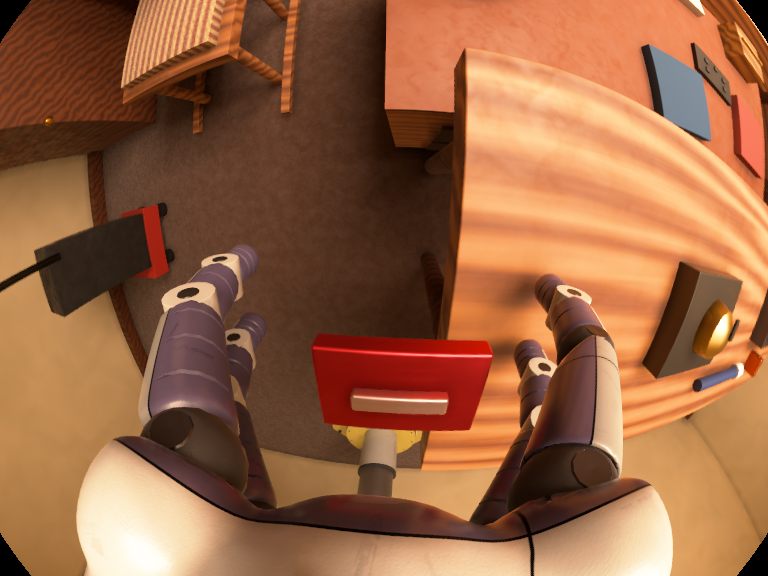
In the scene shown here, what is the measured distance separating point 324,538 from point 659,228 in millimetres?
334

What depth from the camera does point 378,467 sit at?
1004 mm

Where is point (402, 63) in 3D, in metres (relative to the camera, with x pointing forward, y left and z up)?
(0.332, -0.029, 0.355)

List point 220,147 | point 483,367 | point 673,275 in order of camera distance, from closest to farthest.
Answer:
point 483,367 → point 673,275 → point 220,147

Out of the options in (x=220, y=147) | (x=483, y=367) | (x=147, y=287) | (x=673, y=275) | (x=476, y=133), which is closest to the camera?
(x=483, y=367)

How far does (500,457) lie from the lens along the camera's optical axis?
0.305m

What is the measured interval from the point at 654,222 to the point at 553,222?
5.21 inches

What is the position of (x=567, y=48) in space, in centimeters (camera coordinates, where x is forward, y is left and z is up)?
(27.7, -33.0, 43.0)

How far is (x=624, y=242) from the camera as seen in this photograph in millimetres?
183

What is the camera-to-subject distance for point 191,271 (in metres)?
1.134

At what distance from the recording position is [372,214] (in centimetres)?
98.4

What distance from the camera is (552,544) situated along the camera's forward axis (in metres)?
0.025

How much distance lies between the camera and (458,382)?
0.426 feet

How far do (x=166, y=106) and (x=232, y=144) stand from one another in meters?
0.512

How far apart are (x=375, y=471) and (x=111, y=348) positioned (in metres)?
1.823

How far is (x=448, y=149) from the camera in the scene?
408mm

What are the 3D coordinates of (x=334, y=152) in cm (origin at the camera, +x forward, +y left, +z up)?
(90.1, 17.9, 49.0)

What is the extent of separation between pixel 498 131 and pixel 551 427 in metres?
0.188

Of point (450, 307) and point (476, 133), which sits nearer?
point (476, 133)

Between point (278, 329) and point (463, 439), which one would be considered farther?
point (278, 329)

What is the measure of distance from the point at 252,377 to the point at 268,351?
0.256 meters

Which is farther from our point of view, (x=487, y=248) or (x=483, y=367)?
(x=487, y=248)

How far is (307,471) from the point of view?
60.91 inches
